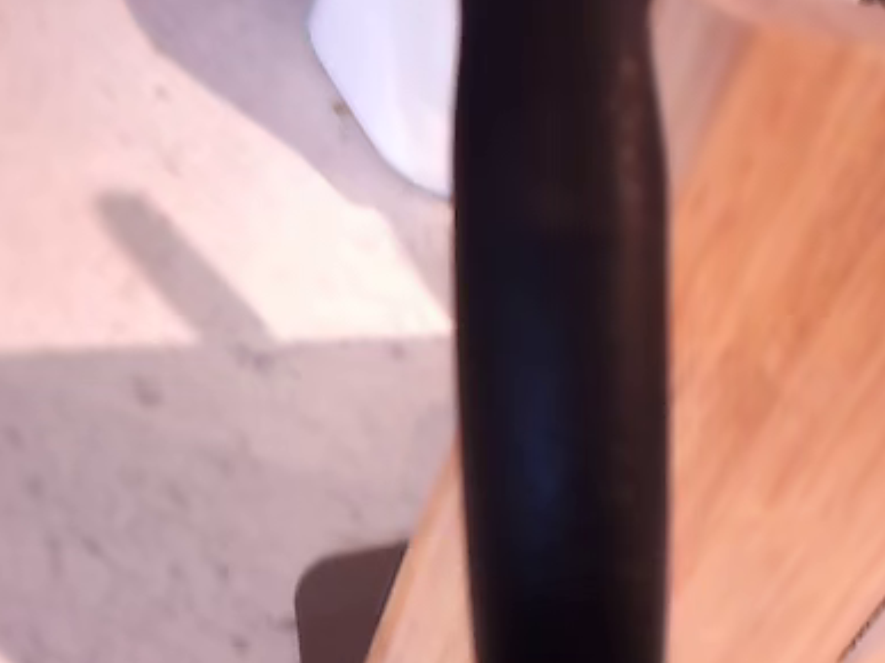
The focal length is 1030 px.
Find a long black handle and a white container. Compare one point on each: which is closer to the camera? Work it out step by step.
Long black handle: pixel (556, 152), depth ≈ 7.2 cm
White container: pixel (383, 17), depth ≈ 44.8 cm
Depths: 7.2 < 44.8
Closer to the camera: long black handle
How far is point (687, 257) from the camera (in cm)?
18.3
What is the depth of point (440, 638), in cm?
24.9
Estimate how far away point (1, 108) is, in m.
0.413
